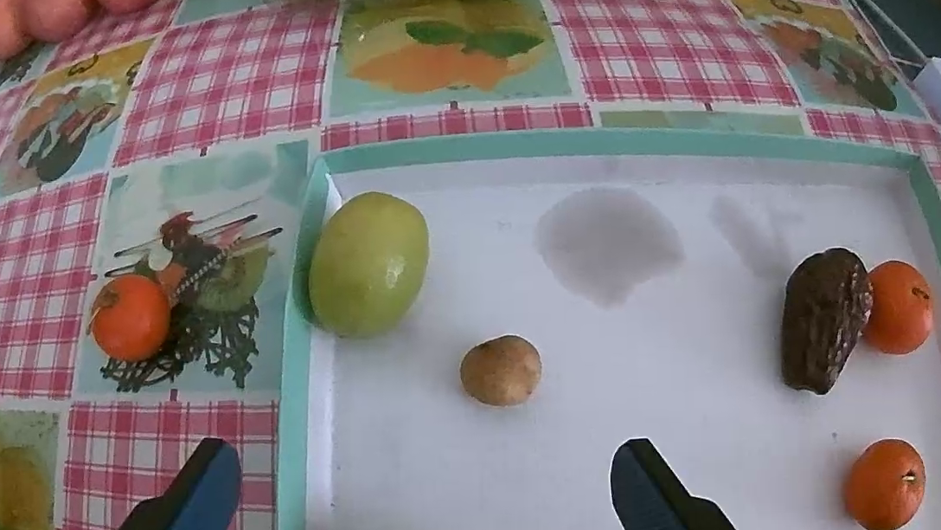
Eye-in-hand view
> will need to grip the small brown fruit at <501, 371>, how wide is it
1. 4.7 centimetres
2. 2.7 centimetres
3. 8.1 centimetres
2
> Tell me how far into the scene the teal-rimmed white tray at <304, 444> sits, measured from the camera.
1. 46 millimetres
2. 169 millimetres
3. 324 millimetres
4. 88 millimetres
2
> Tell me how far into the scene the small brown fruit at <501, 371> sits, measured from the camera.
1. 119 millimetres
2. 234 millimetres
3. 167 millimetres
3
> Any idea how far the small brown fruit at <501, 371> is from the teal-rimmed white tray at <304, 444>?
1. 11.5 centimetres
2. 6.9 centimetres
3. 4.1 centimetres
2
